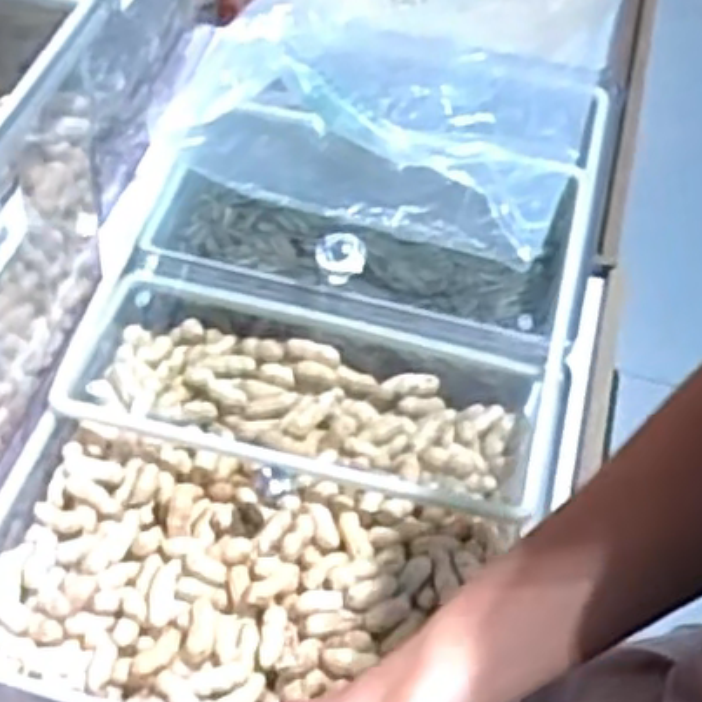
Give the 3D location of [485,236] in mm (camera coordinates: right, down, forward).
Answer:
(86, -73, 706)

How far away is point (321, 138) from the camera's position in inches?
29.89

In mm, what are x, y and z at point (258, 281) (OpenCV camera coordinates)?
(-60, -44, 694)

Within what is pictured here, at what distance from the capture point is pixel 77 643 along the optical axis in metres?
0.546

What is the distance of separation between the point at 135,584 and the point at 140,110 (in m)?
0.351

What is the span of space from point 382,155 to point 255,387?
187mm

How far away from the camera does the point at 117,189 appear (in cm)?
74.9

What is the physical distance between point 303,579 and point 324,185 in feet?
0.921

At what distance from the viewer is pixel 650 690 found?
431 mm

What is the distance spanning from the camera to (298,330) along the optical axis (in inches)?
27.61

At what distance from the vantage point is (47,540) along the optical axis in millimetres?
587

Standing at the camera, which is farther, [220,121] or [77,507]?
[220,121]

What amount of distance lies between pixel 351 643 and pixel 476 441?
0.164m

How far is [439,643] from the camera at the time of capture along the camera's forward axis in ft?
1.285

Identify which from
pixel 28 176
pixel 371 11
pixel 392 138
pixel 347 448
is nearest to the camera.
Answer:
pixel 28 176

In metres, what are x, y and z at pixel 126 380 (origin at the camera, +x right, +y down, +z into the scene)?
(-0.141, 0.019, 0.662)

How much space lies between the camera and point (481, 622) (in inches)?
15.43

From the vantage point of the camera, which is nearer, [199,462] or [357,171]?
[199,462]

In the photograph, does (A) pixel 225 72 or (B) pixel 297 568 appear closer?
(B) pixel 297 568

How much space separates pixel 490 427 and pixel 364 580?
14.7 cm

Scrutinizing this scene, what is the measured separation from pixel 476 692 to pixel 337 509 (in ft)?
0.761

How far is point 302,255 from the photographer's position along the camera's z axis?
0.766m

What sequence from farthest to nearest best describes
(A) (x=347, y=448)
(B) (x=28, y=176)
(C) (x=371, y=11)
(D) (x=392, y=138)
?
(C) (x=371, y=11) > (D) (x=392, y=138) > (A) (x=347, y=448) > (B) (x=28, y=176)
